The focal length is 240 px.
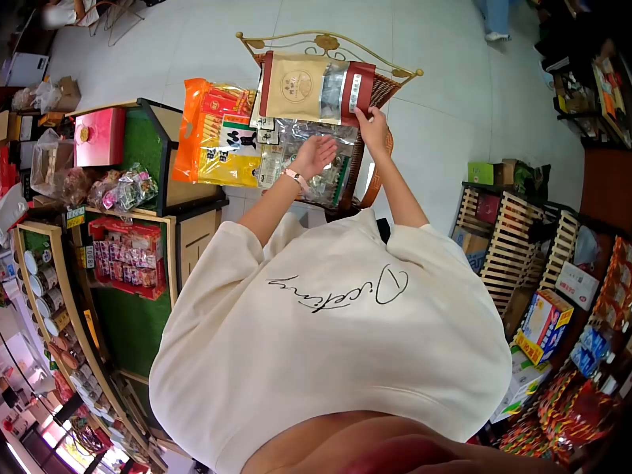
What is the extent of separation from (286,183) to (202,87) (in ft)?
1.814

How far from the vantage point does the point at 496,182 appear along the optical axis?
1.178 m

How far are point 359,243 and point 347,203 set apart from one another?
72.7cm

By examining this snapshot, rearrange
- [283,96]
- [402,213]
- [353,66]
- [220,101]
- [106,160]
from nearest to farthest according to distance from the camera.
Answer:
1. [402,213]
2. [353,66]
3. [283,96]
4. [220,101]
5. [106,160]

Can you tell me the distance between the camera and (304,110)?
57.1 cm

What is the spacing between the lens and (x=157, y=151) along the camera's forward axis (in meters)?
0.862

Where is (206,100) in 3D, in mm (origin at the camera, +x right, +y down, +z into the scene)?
(-364, -468, 667)

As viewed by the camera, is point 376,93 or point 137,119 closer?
point 376,93

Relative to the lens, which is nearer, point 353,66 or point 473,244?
point 353,66

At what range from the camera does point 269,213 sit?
0.449 m

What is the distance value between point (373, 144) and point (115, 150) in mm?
1129

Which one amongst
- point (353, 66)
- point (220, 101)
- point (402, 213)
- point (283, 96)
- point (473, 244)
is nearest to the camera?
point (402, 213)

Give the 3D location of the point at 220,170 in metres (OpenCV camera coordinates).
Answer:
(-0.336, -0.238, 0.795)

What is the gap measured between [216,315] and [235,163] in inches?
26.35

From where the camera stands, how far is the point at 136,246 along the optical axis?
2.860ft

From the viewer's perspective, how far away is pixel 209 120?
703 mm

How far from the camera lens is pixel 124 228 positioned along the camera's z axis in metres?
0.740

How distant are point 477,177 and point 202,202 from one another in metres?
1.632

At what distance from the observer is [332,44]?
0.440 meters

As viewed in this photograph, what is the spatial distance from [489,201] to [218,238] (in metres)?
1.548

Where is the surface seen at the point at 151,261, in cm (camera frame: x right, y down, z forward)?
(-70.8, 10.9, 87.2)

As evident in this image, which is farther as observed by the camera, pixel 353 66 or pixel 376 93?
pixel 376 93

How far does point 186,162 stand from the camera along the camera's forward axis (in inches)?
30.06
